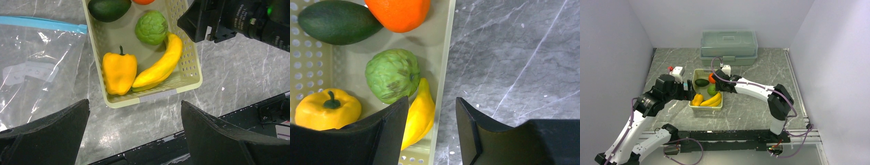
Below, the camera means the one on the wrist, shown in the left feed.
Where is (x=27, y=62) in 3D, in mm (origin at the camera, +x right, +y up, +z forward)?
(-252, 43, 333)

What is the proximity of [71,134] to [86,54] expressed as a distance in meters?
0.285

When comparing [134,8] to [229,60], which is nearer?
[134,8]

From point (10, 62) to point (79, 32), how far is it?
6.90 inches

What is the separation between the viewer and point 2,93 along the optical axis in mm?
320

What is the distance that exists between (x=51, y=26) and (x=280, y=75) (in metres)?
0.645

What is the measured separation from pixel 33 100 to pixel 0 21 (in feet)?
0.524

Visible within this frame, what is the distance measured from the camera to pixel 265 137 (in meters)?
0.069

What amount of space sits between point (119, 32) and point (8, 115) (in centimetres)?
30.1

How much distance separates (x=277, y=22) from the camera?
0.163 meters

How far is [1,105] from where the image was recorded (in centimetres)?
32.0

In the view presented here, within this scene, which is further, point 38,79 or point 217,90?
point 217,90

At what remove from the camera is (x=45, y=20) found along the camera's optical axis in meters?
0.284

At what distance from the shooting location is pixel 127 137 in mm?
386

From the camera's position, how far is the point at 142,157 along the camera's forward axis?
1.291 ft

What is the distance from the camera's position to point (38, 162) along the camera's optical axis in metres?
0.076

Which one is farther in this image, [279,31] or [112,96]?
[112,96]

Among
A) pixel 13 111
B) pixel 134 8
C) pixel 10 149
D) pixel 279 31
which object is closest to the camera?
pixel 10 149

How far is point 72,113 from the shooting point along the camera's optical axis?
11.3 centimetres

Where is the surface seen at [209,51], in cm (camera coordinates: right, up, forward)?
(17.9, 8.5, 44.7)

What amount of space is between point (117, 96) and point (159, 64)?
116mm

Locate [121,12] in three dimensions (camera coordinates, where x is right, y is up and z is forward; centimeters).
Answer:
(-5.1, 15.1, 34.4)

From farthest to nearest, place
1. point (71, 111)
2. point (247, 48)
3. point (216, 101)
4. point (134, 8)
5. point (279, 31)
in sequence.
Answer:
point (247, 48) → point (216, 101) → point (134, 8) → point (279, 31) → point (71, 111)
